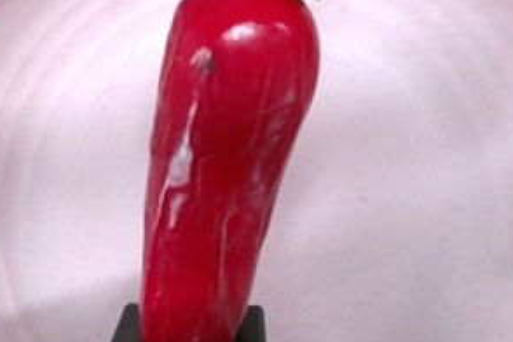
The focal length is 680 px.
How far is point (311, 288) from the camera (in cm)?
20.2
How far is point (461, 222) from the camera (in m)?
0.198
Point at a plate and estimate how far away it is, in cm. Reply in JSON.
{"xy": [444, 264], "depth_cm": 19.9}
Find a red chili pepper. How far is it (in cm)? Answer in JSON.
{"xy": [238, 81], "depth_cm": 11.9}
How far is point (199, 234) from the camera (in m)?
0.127
